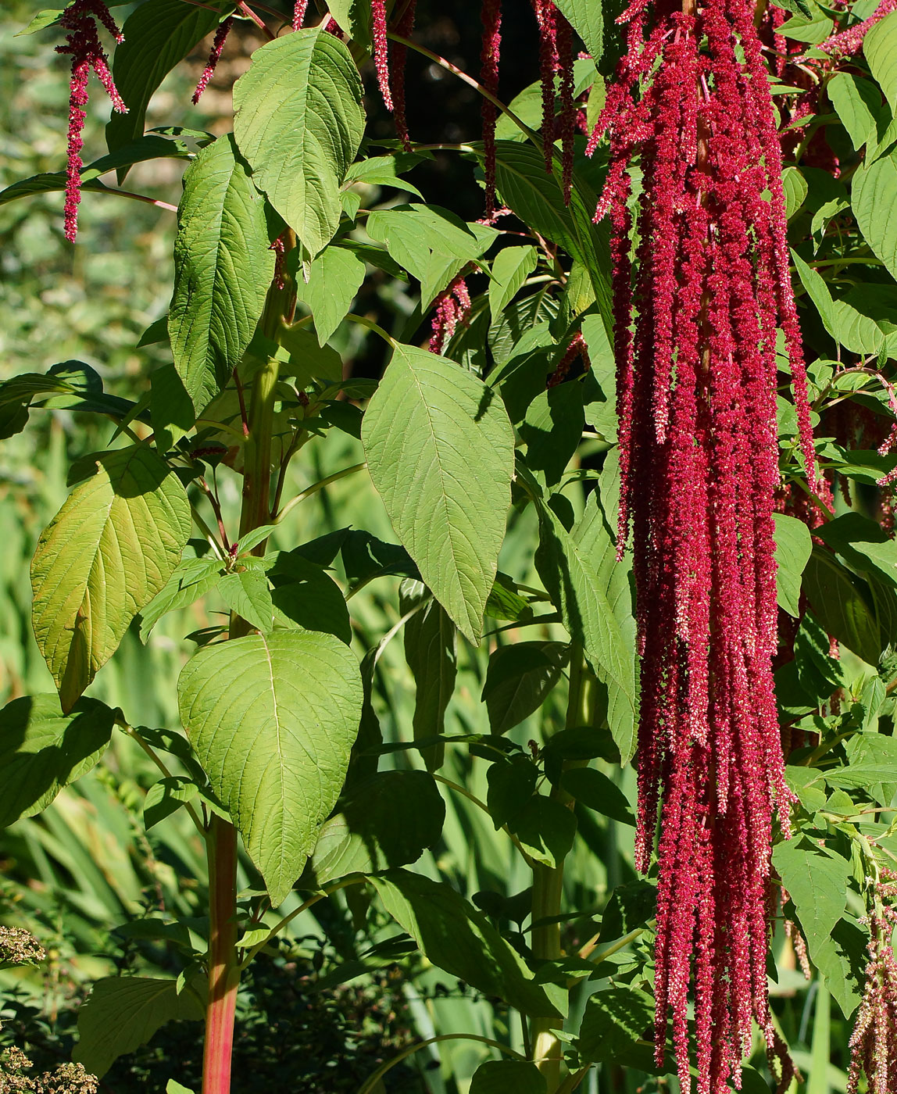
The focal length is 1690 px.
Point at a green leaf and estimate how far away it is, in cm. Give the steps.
Pixel: (443, 475)
Edge pixels: (412, 346), (476, 641)
Size in pixels = sqrt((476 - 412)^2 + (641 - 346)^2) = 302 px
Real size ≈ 14.8 cm
Distance from the camera = focal length * real size / size in pixels = 1690 * 14.8 / 302 = 82.8 cm
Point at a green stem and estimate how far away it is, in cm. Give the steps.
Pixel: (554, 882)
Edge pixels: (547, 1092), (577, 642)
Size in pixels = sqrt((577 - 547)^2 + (1092 - 642)^2) = 451 px
Real size ≈ 28.4 cm
Distance from the camera = focal length * real size / size in pixels = 1690 * 28.4 / 451 = 106.4 cm
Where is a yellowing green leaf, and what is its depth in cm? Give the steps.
Pixel: (105, 563)
Edge pixels: (63, 709), (153, 451)
Size in pixels = sqrt((153 - 63)^2 + (709 - 451)^2) = 273 px
Real size ≈ 13.6 cm
Distance from the camera = focal length * real size / size in pixels = 1690 * 13.6 / 273 = 84.2 cm
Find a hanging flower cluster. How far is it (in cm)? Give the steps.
Pixel: (448, 313)
Edge pixels: (434, 352), (462, 277)
Size in pixels = sqrt((462 - 434)^2 + (352 - 277)^2) = 80 px
Real size ≈ 4.8 cm
Distance from the camera = focal length * real size / size in pixels = 1690 * 4.8 / 80 = 101.4 cm
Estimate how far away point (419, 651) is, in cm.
111.9
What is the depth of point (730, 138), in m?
0.760
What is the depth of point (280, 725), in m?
0.819
